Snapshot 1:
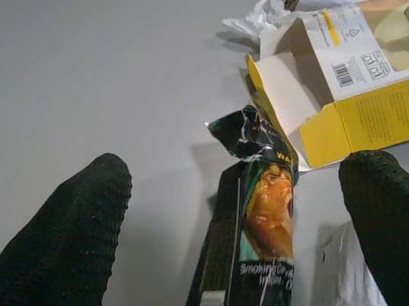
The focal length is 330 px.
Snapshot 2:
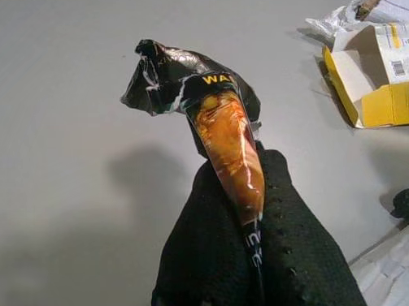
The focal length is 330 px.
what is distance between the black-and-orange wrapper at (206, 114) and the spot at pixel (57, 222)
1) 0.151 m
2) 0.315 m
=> 1
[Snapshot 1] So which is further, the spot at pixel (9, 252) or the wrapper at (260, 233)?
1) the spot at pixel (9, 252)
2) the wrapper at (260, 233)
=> 2
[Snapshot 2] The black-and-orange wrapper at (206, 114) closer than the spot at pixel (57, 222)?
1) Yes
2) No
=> 1
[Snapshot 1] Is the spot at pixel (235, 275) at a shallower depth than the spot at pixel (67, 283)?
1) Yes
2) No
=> 2
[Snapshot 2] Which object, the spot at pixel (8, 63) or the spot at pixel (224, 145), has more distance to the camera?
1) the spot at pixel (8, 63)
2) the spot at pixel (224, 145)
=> 1
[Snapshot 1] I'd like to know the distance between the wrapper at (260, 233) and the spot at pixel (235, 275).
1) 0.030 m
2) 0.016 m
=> 2
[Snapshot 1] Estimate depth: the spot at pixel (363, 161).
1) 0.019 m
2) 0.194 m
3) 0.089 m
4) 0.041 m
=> 3
